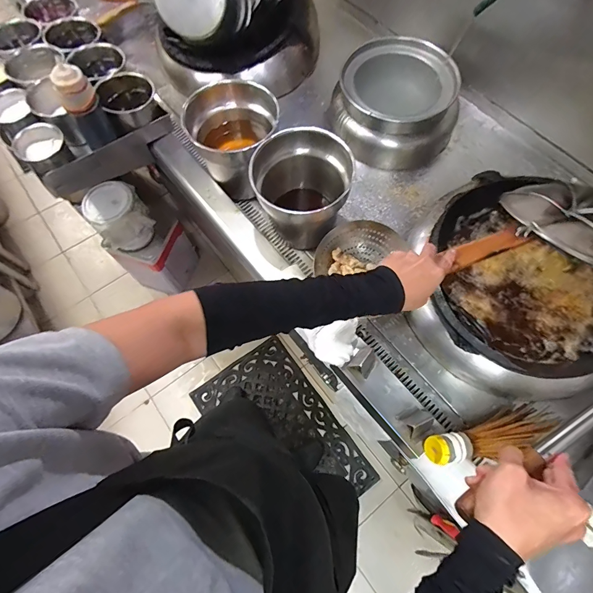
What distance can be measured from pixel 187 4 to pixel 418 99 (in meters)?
0.63

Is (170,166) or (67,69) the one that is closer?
(67,69)

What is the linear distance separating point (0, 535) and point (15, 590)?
0.03 m

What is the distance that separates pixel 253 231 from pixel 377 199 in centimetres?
36.8

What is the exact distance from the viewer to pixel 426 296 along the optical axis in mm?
504

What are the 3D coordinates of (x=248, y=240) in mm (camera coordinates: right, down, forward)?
(-132, -154, 959)

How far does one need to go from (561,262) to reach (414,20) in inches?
36.91

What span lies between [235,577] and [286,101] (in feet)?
4.00

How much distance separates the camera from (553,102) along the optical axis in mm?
967

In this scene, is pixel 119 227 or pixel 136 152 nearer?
pixel 136 152

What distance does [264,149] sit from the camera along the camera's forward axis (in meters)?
0.81

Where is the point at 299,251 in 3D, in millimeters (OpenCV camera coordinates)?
(8, -123, 956)

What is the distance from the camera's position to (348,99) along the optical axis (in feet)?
3.25

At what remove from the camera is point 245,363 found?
5.053 feet

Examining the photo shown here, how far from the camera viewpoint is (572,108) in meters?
0.95

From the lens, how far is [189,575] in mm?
229

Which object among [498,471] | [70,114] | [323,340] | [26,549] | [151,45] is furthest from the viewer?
[151,45]

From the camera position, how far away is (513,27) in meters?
0.88

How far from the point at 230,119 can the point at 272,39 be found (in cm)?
32.0

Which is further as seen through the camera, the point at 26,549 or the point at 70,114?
the point at 70,114

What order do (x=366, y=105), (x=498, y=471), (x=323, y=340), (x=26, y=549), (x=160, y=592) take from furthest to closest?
(x=366, y=105) → (x=323, y=340) → (x=498, y=471) → (x=160, y=592) → (x=26, y=549)

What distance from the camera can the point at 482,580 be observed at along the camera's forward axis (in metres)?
0.31

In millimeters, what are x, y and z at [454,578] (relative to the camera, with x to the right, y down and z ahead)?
(146, 259, 320)
